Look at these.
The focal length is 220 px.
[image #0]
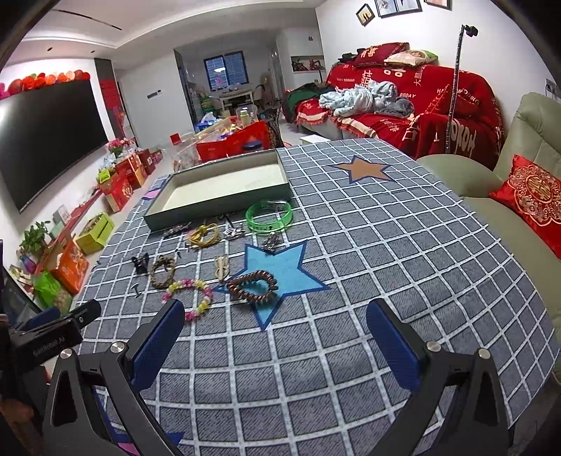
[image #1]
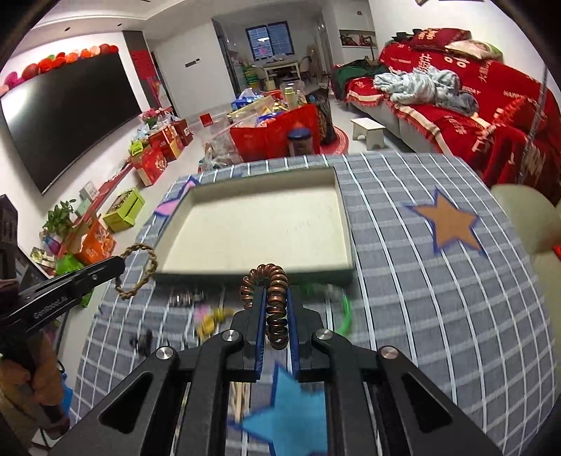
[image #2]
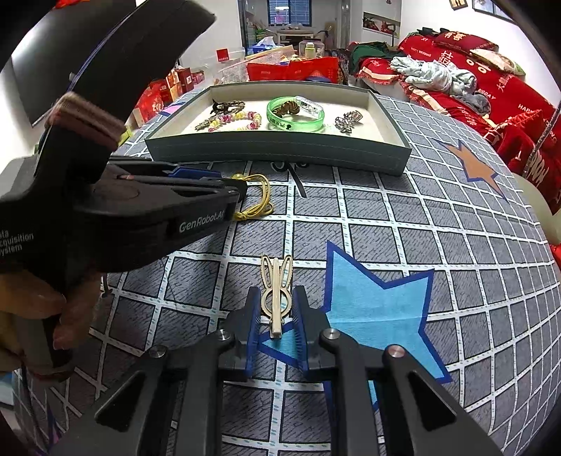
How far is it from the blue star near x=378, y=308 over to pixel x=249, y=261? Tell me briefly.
roughly 9.2 centimeters
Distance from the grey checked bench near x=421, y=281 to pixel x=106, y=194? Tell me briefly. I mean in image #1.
Estimated: 214.6 centimeters.
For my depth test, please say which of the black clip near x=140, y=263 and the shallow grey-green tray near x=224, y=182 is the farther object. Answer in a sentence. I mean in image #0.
It's the shallow grey-green tray.
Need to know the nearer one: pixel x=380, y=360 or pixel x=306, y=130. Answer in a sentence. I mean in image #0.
It looks like pixel x=380, y=360 is nearer.
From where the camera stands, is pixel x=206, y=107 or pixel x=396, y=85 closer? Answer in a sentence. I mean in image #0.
That would be pixel x=396, y=85.
